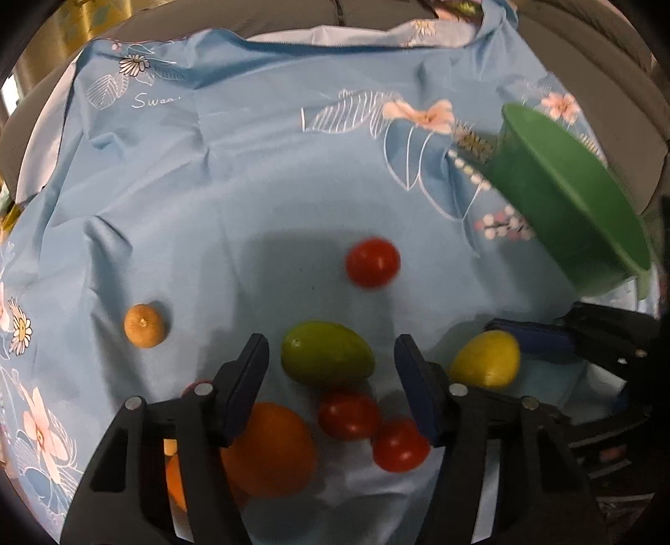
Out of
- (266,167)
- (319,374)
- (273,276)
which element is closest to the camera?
(319,374)

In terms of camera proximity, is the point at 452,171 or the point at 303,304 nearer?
the point at 303,304

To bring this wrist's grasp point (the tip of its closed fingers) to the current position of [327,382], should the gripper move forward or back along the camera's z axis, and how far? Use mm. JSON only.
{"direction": "back", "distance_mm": 21}

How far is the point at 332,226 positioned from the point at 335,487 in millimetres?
159

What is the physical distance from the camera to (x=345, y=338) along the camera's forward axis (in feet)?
0.370

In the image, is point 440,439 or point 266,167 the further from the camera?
point 266,167

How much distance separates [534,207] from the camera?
131mm

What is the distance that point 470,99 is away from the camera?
319 millimetres

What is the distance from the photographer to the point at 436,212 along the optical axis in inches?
7.19

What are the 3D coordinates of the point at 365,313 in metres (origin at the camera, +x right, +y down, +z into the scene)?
(0.017, 0.023, 0.145)

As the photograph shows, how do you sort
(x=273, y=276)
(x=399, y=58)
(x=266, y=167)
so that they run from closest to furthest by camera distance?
(x=273, y=276) → (x=266, y=167) → (x=399, y=58)

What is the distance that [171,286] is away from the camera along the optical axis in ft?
0.472

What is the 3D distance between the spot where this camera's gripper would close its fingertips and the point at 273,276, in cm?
5.5

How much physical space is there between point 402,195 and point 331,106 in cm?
10.5

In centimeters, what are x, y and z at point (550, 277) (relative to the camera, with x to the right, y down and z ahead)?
(14.6, 0.3, 12.9)

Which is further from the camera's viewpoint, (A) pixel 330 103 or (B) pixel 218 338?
(A) pixel 330 103

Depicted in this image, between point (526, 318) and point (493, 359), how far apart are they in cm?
6.2

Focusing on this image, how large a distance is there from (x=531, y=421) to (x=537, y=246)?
129 mm

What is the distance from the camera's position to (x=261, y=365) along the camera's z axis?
3.89 inches

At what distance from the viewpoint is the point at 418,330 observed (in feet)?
0.462

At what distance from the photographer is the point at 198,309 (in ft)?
0.458

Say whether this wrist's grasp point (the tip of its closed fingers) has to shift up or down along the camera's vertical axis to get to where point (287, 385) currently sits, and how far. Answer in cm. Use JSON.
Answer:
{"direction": "down", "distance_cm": 2.4}

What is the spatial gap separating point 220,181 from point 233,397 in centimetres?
16.4

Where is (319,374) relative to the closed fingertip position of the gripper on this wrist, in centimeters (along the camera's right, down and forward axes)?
(-0.7, 0.9, -2.4)

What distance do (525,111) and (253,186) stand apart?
0.281 meters

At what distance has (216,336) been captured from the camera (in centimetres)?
13.3

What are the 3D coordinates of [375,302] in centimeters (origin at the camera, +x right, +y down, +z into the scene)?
(2.4, 1.7, 14.8)
